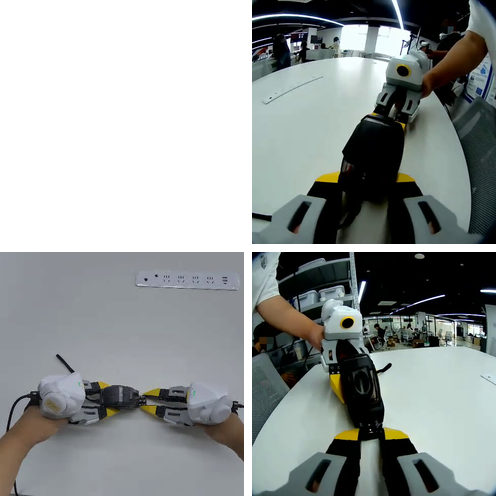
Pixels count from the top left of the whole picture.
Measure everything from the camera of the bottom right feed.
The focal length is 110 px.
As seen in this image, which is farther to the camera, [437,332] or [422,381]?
[437,332]

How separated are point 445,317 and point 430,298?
77.31 inches

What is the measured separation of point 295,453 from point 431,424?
182 millimetres

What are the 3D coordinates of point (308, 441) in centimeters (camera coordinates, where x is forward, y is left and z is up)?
(10.4, 8.9, -9.0)

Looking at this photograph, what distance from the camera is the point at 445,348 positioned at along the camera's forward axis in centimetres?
58.1

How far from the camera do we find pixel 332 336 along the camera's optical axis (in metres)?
0.183

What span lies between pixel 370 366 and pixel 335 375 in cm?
7.1

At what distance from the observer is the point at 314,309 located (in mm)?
783

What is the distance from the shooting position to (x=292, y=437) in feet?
0.340

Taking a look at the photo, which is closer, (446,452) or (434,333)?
(446,452)

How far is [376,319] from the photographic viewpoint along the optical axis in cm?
521.5

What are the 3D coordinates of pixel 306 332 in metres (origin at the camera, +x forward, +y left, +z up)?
(0.227, 0.175, 0.112)

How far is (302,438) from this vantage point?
0.349ft

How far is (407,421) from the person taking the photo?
0.129 m

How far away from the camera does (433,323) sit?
469.5 cm

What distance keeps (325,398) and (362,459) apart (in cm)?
15.5

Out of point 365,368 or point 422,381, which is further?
point 422,381
